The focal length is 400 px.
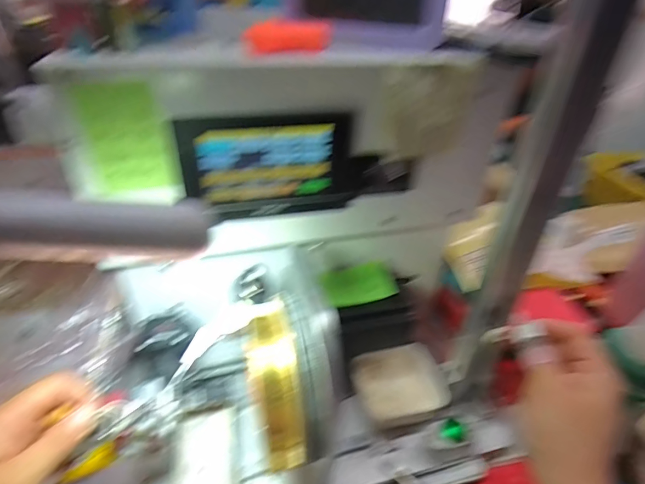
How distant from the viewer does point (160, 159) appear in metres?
0.29

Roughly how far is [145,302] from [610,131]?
158.4cm

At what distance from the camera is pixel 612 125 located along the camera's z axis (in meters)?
1.37

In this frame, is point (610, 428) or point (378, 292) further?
point (378, 292)

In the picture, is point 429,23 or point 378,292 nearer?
point 429,23

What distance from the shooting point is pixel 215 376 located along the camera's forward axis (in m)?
0.41

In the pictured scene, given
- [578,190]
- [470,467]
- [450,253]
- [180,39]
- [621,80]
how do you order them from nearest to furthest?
1. [180,39]
2. [470,467]
3. [450,253]
4. [578,190]
5. [621,80]

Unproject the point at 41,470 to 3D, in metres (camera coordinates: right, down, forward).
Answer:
(-0.173, 0.141, 0.247)

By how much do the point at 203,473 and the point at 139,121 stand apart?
1.009 ft

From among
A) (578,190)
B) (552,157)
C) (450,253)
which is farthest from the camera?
(578,190)

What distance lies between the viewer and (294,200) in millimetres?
333

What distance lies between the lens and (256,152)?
303 millimetres

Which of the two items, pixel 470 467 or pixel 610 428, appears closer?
pixel 610 428

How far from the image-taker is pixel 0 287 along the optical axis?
455mm

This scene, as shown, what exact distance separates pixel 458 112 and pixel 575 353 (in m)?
0.21

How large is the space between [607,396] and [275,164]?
0.29 m

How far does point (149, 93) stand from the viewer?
26.3cm

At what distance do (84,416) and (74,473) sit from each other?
0.05 meters

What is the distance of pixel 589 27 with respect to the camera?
0.23m

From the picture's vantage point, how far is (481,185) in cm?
36.6

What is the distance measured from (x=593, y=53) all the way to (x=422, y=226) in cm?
19.0

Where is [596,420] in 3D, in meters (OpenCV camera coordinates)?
(0.186, 0.121, 0.272)

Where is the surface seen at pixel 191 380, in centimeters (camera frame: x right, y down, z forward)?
(-12.8, 13.5, 39.0)
